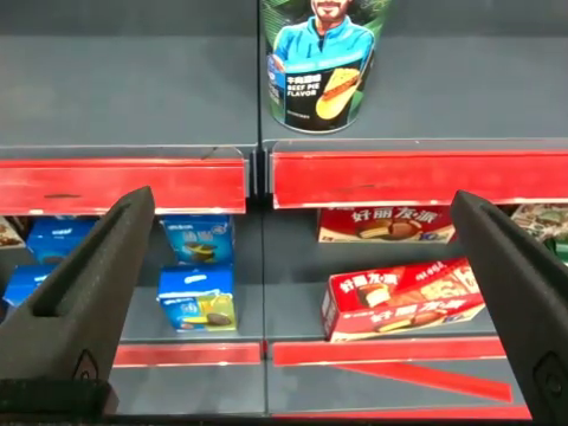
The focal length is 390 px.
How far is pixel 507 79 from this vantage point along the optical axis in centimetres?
29.5

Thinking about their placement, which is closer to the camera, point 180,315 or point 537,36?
point 537,36

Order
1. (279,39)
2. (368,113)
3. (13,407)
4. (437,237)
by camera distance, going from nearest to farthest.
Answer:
(13,407)
(279,39)
(368,113)
(437,237)

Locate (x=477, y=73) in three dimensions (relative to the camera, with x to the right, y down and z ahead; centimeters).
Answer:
(15.0, -10.8, 30.0)

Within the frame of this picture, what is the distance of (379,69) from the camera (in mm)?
302

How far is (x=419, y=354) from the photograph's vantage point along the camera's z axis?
0.551m

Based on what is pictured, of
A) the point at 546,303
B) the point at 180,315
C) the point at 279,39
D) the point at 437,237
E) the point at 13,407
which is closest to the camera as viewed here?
the point at 13,407

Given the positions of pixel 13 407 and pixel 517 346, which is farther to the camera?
pixel 517 346

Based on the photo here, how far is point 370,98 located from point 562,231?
39.2cm

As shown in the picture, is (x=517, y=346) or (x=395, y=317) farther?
(x=395, y=317)

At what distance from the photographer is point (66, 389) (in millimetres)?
61

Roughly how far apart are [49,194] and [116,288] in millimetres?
211

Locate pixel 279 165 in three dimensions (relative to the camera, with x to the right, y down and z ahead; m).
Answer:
(-0.003, -0.031, 0.248)

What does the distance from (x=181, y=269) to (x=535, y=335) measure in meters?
0.448

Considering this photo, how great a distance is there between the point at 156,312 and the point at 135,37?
0.365 metres

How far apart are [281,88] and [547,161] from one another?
0.183 m

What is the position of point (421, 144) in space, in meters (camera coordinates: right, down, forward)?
(0.091, -0.045, 0.255)

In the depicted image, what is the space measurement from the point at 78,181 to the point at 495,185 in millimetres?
283

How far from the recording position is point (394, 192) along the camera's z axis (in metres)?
0.264

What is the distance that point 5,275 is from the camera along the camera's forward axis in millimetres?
542

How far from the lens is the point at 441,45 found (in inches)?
12.69

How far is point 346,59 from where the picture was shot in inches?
8.49

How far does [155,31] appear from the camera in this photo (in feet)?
1.118
